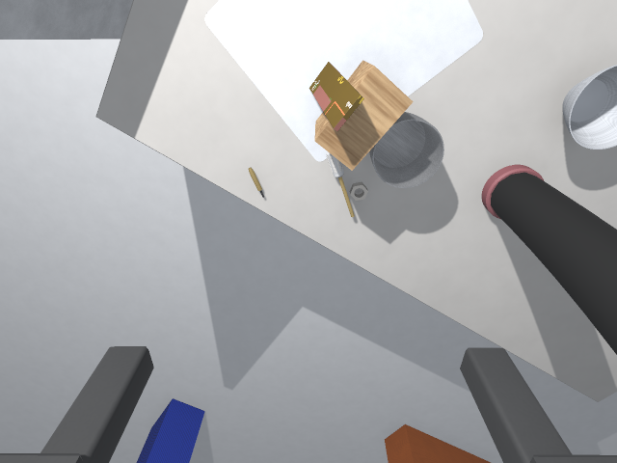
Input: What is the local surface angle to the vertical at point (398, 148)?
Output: approximately 90 deg
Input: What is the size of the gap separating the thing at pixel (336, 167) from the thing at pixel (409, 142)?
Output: approximately 45 millimeters
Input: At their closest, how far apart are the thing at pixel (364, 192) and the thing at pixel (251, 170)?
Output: approximately 143 millimeters
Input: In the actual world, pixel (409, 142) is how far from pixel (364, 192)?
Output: approximately 102 millimeters
